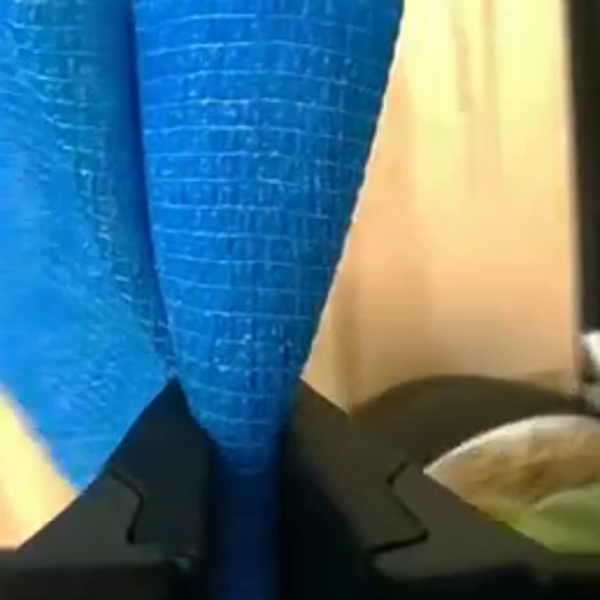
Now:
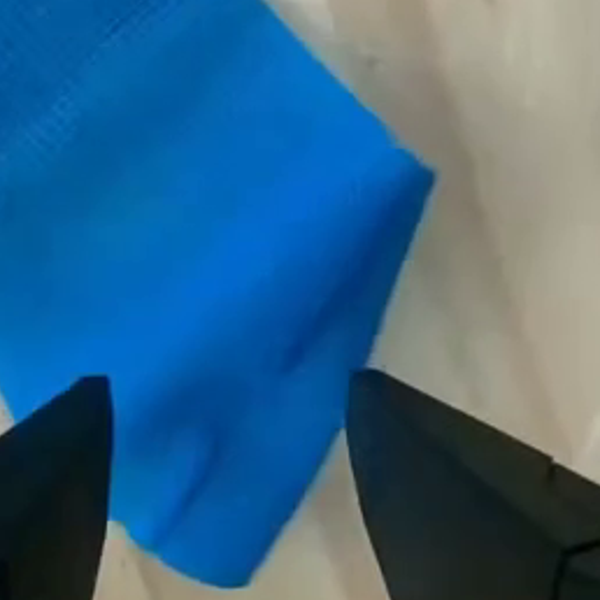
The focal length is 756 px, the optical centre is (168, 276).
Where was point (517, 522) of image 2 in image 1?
on the gripper
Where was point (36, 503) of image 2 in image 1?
on the gripper
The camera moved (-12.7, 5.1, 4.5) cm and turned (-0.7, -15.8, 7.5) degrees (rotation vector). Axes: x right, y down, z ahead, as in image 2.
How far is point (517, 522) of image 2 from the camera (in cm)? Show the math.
In image 1: it moves with the camera, so can't triangulate
Depth by eye ≈ 6.4 cm
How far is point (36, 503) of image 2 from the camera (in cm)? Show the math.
In image 1: it moves with the camera, so can't triangulate
Depth by eye ≈ 6.6 cm
